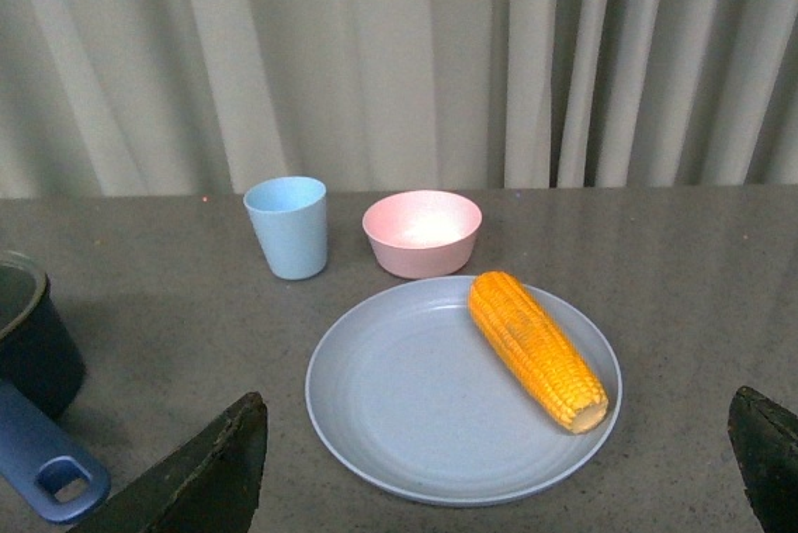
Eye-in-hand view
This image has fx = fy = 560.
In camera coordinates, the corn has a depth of 0.407 meters.
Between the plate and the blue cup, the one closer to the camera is the plate.
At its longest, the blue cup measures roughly 0.102 meters.
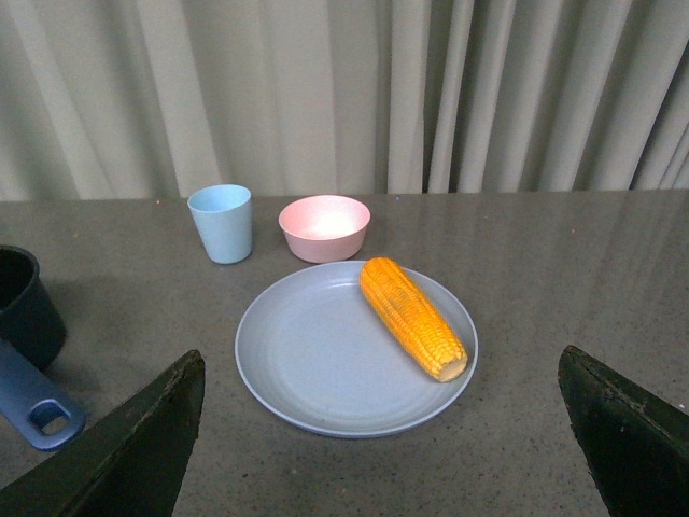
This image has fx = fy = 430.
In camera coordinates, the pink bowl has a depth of 0.611 meters.
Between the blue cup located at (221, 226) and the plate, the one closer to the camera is the plate.
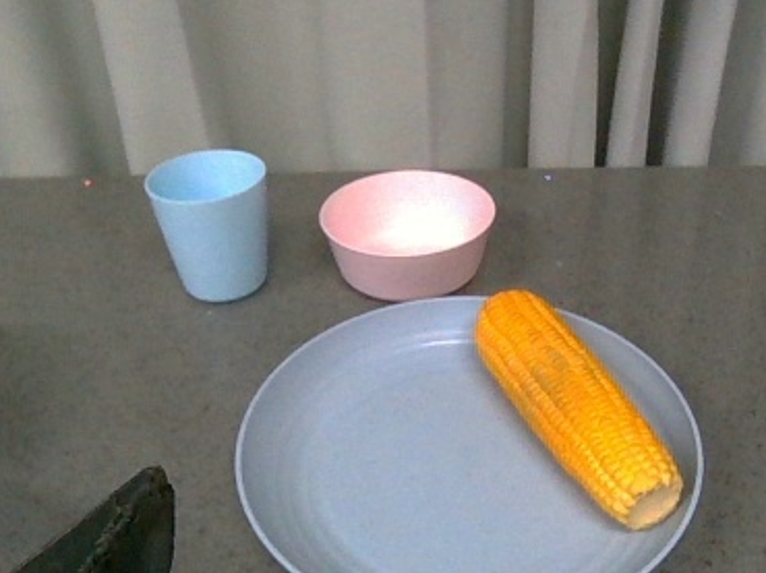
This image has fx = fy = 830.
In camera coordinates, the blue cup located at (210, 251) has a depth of 0.528 meters.
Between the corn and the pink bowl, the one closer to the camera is the corn.
